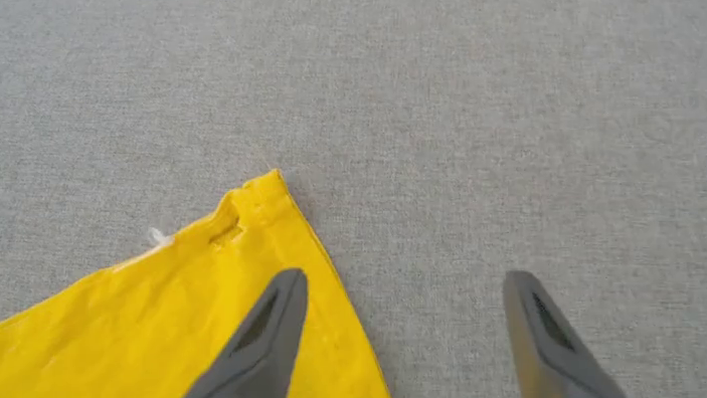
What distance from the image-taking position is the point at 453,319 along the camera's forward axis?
0.20 meters

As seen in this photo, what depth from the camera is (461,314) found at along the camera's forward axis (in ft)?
0.67

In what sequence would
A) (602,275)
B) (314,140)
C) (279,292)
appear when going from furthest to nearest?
(314,140)
(602,275)
(279,292)

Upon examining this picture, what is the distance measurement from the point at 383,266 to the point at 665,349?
121 mm

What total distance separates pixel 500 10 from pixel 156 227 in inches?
8.61

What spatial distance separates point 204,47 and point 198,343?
170mm

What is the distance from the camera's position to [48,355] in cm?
21.9

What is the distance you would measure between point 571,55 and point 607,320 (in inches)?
5.66

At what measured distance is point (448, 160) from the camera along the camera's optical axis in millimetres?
237

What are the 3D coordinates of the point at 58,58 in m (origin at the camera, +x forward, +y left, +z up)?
(0.311, 0.172, 0.082)

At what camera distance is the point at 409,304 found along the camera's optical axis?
20.8cm

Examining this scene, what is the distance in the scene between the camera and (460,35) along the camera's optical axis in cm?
27.7

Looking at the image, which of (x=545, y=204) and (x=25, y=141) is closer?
(x=545, y=204)

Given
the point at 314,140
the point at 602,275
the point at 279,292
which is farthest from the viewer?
the point at 314,140

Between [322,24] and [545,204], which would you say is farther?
[322,24]

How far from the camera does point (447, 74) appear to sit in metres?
0.26

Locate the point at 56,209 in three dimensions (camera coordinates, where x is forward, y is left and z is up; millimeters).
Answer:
(256, 144, -6)

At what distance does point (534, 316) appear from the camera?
0.09 m

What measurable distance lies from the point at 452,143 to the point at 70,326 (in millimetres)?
189

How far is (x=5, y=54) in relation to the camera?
0.32 meters

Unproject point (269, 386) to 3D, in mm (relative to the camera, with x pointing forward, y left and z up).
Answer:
(87, 15, -33)

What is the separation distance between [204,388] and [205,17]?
0.916ft

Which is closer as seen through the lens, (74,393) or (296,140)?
(74,393)
